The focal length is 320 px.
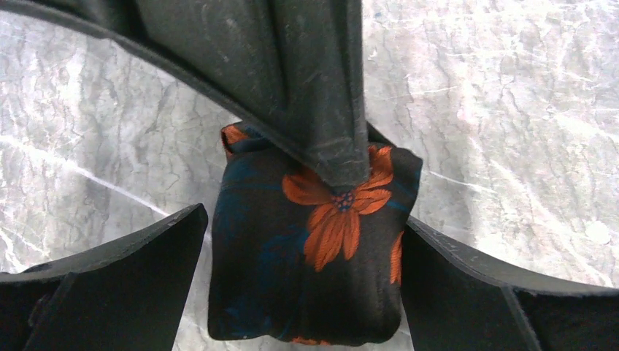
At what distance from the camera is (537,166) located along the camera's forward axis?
15.3cm

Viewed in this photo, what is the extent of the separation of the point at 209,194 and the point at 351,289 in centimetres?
9.6

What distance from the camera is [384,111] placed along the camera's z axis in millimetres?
164

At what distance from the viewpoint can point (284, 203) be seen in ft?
0.338

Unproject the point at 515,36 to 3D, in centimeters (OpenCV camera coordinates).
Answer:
(11.0, -7.5, 16.6)

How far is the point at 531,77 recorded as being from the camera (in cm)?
16.1

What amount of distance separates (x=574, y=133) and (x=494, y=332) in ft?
0.460

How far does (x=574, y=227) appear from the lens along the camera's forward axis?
0.147 metres

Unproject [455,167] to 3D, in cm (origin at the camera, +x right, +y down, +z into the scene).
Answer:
(7.3, -0.5, 15.6)

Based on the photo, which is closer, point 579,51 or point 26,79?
point 579,51

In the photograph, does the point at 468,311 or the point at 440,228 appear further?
the point at 440,228

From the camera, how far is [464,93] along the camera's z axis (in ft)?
0.533

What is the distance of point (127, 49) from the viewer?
0.253ft

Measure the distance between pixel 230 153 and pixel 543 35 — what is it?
6.83 inches

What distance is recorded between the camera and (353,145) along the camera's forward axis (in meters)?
0.097

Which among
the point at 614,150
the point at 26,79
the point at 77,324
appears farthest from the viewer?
the point at 26,79

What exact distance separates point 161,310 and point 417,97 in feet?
0.489

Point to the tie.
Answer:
(314,242)
